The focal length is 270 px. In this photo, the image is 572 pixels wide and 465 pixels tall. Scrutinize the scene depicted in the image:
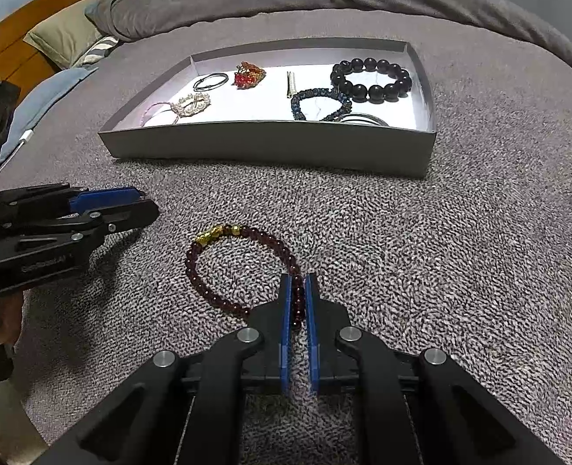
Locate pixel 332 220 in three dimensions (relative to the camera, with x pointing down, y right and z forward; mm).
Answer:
(-7, 25, 145)

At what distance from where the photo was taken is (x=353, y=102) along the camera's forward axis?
0.213 meters

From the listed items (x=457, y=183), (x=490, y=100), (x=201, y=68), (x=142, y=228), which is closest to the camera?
(x=457, y=183)

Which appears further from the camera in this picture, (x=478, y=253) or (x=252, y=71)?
(x=252, y=71)

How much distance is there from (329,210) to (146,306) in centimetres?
11.7

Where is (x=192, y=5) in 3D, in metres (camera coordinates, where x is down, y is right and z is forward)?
(-0.737, -0.320, 0.612)

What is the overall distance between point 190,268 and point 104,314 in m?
0.069

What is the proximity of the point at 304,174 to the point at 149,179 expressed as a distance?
0.423 feet

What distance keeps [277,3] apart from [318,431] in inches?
32.42

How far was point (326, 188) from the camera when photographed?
0.159 meters

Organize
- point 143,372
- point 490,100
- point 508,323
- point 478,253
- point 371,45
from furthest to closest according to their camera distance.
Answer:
point 371,45, point 490,100, point 478,253, point 508,323, point 143,372

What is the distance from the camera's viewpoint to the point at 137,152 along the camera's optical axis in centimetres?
21.3

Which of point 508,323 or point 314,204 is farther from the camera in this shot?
point 314,204

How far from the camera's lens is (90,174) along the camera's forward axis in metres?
0.239

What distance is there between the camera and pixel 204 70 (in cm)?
31.8

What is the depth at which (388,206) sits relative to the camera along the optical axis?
14.4 centimetres

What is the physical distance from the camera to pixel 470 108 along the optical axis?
7.31 inches

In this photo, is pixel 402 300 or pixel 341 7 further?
pixel 341 7

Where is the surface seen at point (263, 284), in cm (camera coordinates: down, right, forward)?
(2.6, -1.1, 13.1)

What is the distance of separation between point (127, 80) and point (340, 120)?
0.497 m

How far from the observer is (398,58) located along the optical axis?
0.235 metres

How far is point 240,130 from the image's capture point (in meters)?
0.163

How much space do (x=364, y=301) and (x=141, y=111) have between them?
0.301 metres
